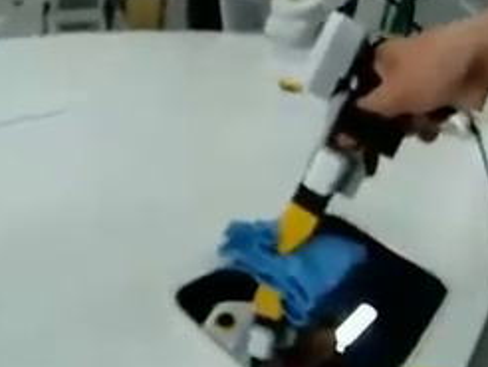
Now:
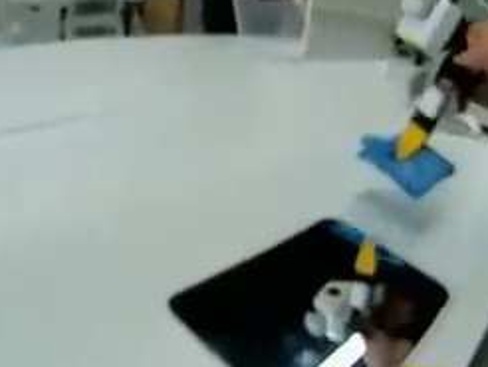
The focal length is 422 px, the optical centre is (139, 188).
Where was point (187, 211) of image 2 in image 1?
[184, 205]
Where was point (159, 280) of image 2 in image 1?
[158, 276]
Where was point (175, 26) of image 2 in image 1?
[157, 22]
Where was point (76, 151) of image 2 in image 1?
[67, 144]
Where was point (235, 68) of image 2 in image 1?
[223, 64]
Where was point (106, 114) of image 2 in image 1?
[95, 107]
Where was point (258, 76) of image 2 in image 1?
[246, 72]
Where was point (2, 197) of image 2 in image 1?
out of view
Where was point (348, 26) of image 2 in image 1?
hidden
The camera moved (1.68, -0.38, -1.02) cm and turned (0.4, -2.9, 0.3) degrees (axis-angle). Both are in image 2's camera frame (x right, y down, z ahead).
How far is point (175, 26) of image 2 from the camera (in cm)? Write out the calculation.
Match in image 1: (157, 22)
Lens distortion: too large to triangulate
Depth by eye ≈ 429.3 cm
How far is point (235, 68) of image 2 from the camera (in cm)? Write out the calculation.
Match in image 1: (223, 64)
Lens distortion: too large to triangulate
Depth by eye ≈ 101.5 cm
